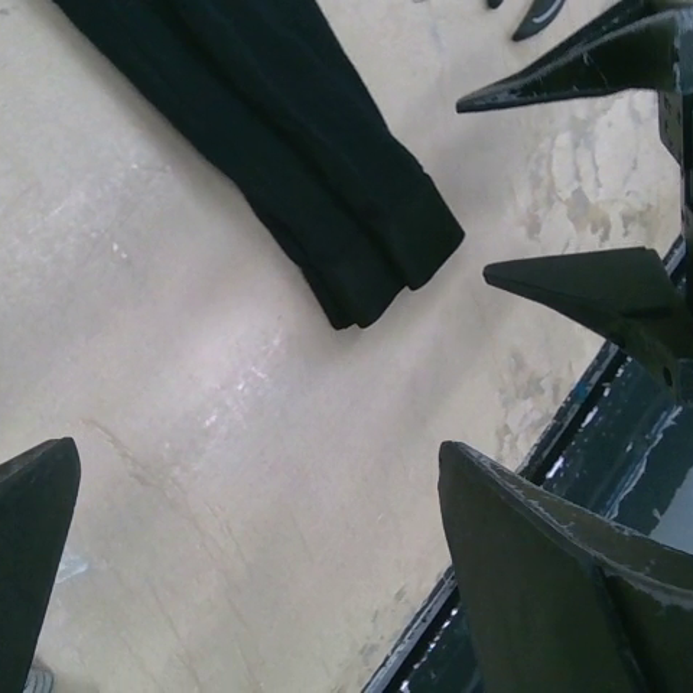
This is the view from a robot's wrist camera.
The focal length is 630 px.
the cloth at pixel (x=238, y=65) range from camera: 26.8 centimetres
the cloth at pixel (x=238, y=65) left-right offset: left: 1.3 centimetres
